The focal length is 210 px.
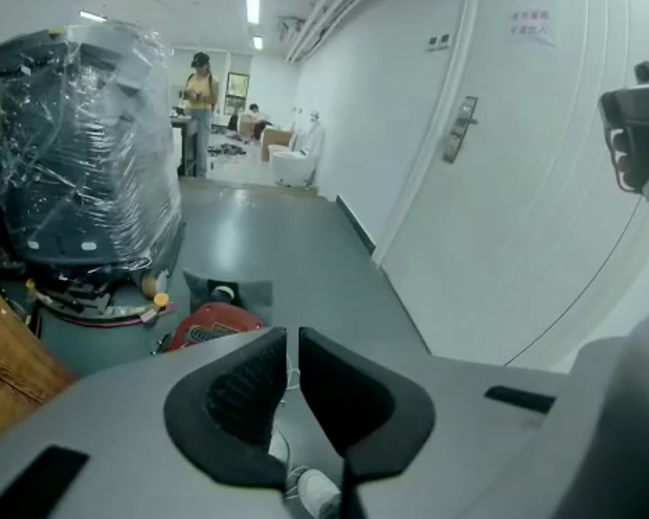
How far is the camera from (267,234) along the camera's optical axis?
1.467 metres

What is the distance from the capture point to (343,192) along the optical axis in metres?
2.100

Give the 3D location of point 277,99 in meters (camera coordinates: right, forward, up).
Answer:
(-1.162, 4.452, 4.194)

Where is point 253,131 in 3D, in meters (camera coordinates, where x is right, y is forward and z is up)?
(-1.706, 4.365, 3.138)

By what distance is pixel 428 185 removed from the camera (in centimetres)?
108.3

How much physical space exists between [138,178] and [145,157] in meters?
0.083

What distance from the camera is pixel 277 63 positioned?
12.749ft

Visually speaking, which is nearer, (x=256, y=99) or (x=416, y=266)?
(x=416, y=266)

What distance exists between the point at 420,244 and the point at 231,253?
1.113 m

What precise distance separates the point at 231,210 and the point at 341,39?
9.706ft

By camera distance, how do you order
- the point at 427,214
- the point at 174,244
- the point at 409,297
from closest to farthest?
the point at 174,244 < the point at 427,214 < the point at 409,297

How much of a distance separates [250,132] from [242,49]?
2381mm

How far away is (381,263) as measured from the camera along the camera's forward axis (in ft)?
4.921

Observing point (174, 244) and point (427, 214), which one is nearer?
point (174, 244)

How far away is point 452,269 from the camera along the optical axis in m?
0.964

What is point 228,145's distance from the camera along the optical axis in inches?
144.88

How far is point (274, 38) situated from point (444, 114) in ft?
16.146

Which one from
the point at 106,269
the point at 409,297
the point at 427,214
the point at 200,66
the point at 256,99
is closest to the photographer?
the point at 106,269

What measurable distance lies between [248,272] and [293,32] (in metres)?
4.644

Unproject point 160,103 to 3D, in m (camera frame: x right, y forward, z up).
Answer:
(-0.604, 0.504, 0.567)

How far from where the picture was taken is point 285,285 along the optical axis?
1.152 metres

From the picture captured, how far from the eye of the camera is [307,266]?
1.328 m
